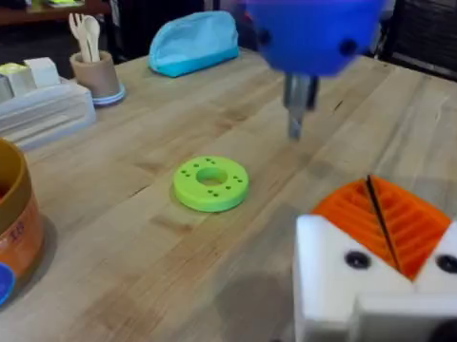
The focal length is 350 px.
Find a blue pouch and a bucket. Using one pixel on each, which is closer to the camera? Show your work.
Blue pouch: at (192, 43), depth ≈ 69.1 cm
Bucket: at (12, 214), depth ≈ 25.5 cm
Comparison: 25.5 < 69.1
Closer: bucket
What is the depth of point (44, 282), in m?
0.30
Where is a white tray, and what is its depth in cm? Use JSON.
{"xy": [30, 100], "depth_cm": 44.9}
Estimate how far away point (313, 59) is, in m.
0.10
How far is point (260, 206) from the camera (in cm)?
41.4
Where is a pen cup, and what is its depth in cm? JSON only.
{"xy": [98, 73], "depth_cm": 52.6}
